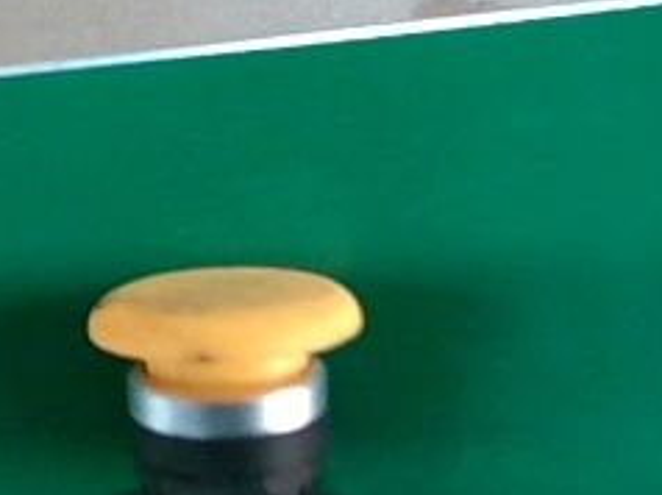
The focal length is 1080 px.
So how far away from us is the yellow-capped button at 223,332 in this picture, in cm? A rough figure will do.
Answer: 15
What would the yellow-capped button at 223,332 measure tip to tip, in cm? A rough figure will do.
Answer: 4
